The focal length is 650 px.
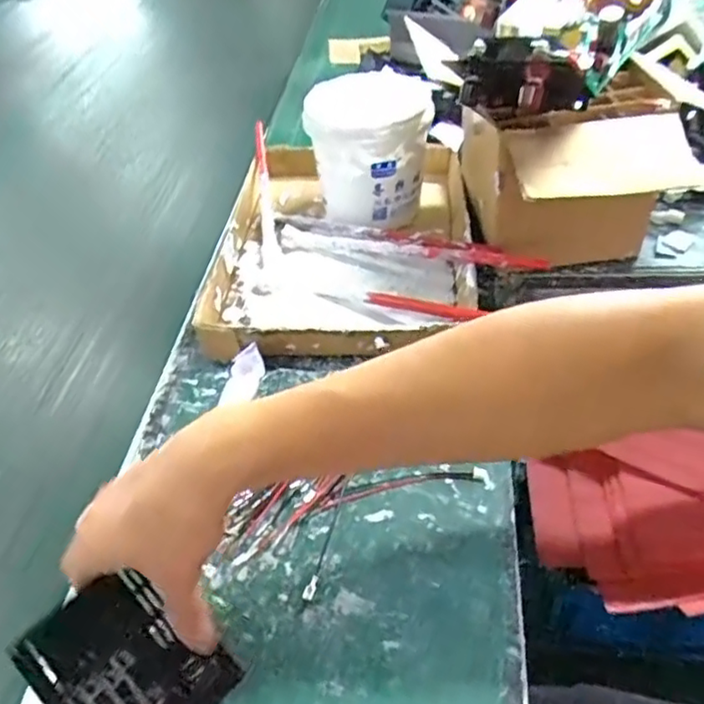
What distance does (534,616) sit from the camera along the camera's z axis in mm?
824

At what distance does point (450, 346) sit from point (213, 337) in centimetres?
29.0

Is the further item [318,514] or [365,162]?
[365,162]

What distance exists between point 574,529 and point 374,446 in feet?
2.416

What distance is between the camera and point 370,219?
68.6cm

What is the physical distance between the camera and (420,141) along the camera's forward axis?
658 mm

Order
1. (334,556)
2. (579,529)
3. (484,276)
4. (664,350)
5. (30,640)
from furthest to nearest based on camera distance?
(579,529)
(484,276)
(334,556)
(30,640)
(664,350)

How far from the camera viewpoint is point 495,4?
836mm

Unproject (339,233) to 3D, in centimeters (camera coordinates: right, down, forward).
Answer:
(-1.2, -12.1, 66.9)

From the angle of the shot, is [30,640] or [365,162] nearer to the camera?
[30,640]

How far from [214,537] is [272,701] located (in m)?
0.114

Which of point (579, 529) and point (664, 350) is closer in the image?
point (664, 350)

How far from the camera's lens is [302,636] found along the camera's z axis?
15.36 inches

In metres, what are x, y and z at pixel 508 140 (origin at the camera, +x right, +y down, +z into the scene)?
(0.124, -0.167, 0.515)

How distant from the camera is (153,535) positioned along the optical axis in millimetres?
328

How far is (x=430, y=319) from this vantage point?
0.562 meters

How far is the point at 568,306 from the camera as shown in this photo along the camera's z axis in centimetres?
31.9

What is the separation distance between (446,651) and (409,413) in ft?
0.515

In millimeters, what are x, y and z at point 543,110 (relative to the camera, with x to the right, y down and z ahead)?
(150, -188, 509)

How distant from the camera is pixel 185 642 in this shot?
362 mm

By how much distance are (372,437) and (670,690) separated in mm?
686

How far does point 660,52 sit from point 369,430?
20.04 inches

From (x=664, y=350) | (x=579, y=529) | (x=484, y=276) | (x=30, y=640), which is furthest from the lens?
(x=579, y=529)
